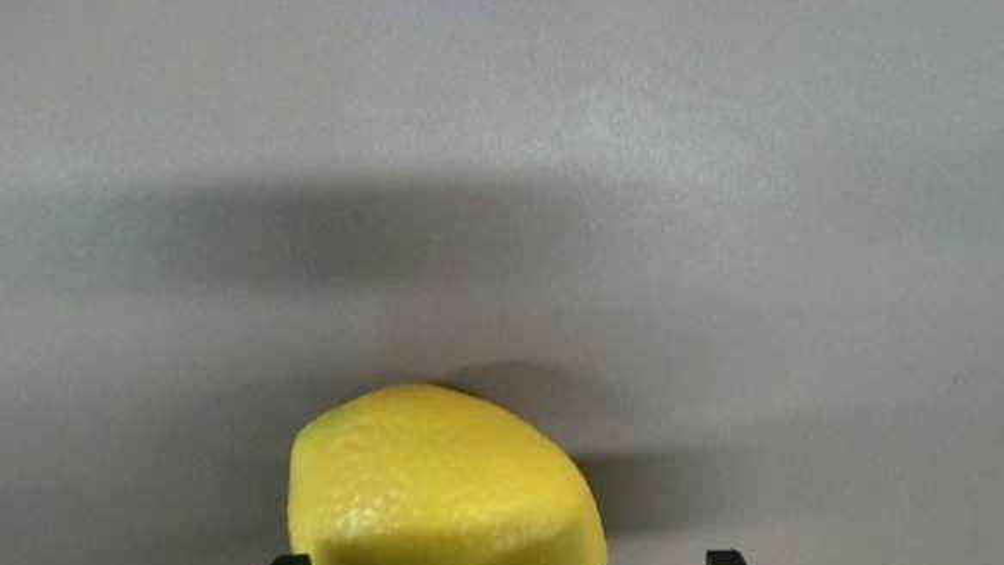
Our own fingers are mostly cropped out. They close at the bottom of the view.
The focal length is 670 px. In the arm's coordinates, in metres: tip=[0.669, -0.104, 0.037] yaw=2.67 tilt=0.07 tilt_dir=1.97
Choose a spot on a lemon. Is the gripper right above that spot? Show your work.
Lemon: pixel (446, 527)
Going straight down, the gripper lands at: (511, 560)
Gap right in the image ~ -0.014 m
Gap up in the image ~ 0.015 m
Image right, in the arm's axes = (cos(yaw), sin(yaw)) = (cos(2.67), sin(2.67)) = (-0.891, 0.454)
Image up, in the arm's axes = (-sin(yaw), cos(yaw)) = (-0.454, -0.891)
Move = gap right * image right + gap up * image up = -0.014 * (-0.891, 0.454) + 0.015 * (-0.454, -0.891) = (0.006, -0.020) m
Goal = tip + move = (0.669, -0.104) + (0.006, -0.020) = (0.675, -0.124) m
Length of the move = sqrt(0.006**2 + (-0.020)**2) = 0.021 m
Lined up (within 0.02 m)? 0.021 >= 0.02, so no
